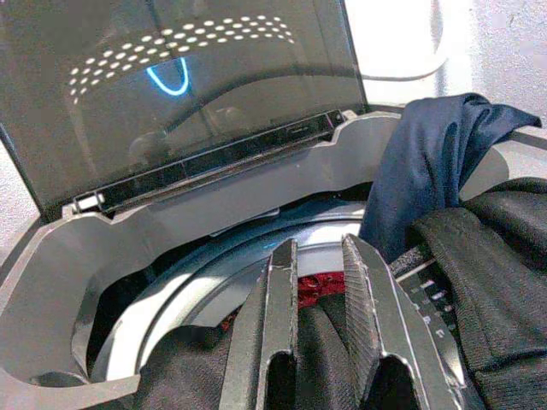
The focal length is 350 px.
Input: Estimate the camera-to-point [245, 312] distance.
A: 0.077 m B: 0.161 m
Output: A
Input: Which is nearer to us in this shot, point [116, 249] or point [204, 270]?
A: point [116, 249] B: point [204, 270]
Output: A
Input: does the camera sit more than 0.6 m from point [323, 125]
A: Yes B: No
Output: B
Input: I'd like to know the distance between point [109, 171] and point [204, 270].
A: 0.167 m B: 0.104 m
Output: A
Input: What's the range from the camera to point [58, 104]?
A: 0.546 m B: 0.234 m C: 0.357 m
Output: C
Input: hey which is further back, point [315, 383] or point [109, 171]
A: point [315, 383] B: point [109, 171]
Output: B
